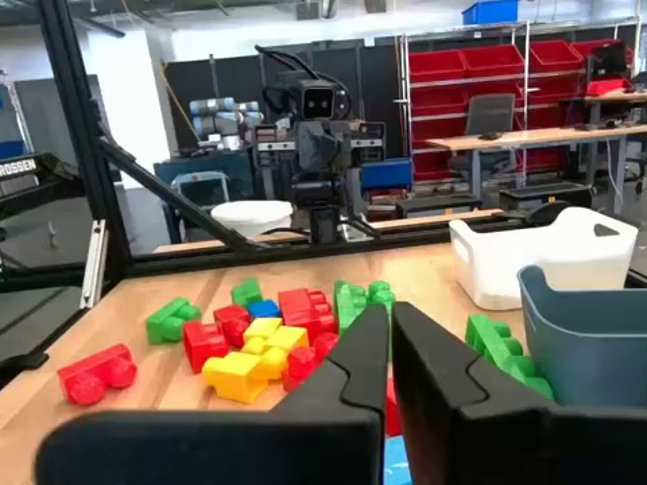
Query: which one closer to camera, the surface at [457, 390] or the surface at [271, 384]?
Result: The surface at [457, 390].
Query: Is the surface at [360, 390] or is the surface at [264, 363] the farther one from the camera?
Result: The surface at [264, 363].
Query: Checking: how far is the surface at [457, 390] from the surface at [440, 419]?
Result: 0.005 m.
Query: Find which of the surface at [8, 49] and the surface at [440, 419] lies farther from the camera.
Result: The surface at [8, 49].
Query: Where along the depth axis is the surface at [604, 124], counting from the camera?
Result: 3.200 m.
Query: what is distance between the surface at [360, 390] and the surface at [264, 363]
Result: 0.361 m.
